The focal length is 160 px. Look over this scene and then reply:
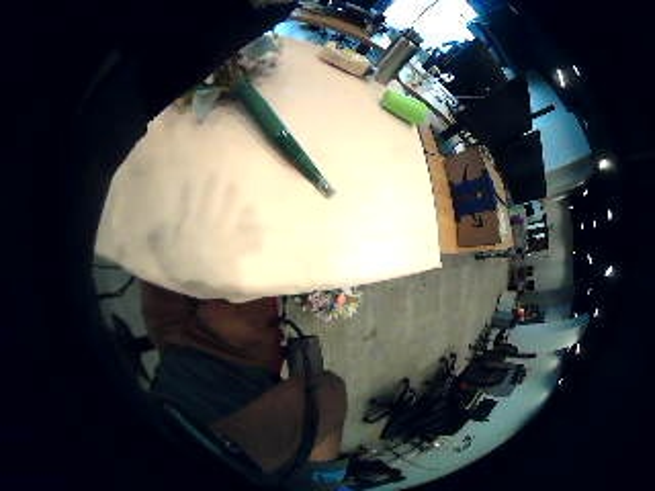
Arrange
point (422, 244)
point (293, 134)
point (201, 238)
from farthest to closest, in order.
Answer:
point (422, 244), point (293, 134), point (201, 238)

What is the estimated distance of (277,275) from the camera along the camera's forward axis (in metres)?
0.23

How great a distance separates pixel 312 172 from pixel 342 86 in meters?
0.27

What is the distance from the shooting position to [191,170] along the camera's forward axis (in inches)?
6.87

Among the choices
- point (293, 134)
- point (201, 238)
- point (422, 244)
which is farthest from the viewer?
point (422, 244)

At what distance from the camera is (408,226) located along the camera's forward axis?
13.71 inches

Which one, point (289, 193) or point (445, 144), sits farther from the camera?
point (445, 144)

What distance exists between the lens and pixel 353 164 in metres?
0.29

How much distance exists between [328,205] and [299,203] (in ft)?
0.16

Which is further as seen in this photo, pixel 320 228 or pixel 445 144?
pixel 445 144

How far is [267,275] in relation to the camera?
0.718 ft

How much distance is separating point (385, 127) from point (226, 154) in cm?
36.2

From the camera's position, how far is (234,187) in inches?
7.97

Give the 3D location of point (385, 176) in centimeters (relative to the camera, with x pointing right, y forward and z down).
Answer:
(12.2, 33.1, -10.4)

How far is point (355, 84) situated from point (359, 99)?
0.191 feet

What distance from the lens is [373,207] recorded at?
0.31 m

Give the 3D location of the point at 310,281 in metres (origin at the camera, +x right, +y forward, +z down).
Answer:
(-0.033, 0.245, 0.093)

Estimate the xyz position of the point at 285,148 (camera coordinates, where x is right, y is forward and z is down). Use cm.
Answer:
(-7.0, 22.6, -11.7)

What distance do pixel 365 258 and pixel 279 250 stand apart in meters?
0.16

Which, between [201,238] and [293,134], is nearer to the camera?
[201,238]

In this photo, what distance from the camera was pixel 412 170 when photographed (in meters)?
0.38

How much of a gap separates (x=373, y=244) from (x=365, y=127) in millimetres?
259

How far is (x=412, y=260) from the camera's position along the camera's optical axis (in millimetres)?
347
